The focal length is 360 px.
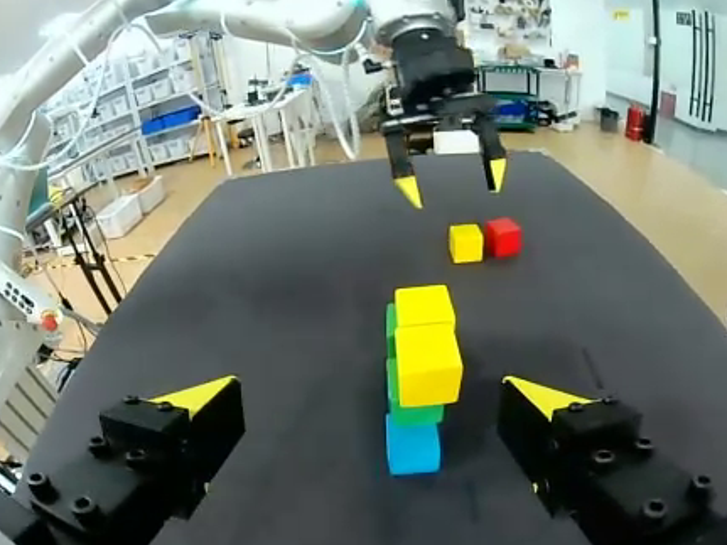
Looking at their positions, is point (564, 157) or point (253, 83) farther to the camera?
point (564, 157)

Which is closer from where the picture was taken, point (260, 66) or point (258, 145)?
point (258, 145)

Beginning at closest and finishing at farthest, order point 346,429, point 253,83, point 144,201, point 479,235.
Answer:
point 346,429
point 479,235
point 253,83
point 144,201

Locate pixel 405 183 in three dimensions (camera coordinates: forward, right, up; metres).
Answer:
(0.365, 0.044, 0.094)

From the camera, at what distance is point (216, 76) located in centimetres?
363.7

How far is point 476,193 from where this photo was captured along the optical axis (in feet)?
1.664

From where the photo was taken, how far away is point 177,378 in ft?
0.907

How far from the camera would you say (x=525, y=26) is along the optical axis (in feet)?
10.870

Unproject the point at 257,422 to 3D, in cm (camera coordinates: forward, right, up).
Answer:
(23.7, -7.8, -11.0)

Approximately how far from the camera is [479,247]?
361 mm

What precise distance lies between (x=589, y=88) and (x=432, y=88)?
5.003 m

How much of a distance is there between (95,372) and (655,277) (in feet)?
1.996

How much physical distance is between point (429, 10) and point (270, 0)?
0.205 metres

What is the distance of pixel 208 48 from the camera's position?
3.420 m

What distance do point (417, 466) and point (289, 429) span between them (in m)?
0.095

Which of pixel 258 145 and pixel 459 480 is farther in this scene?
pixel 258 145

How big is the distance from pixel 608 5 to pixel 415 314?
5.493 metres

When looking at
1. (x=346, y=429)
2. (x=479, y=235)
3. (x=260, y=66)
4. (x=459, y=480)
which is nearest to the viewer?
(x=459, y=480)

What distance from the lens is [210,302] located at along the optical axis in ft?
1.188

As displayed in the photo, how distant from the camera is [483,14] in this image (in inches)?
130.01

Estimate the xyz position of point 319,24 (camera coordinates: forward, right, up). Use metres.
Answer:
(0.351, -0.057, 0.296)

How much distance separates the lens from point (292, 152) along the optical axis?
2.658 metres

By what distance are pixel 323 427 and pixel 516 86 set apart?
177.46 inches
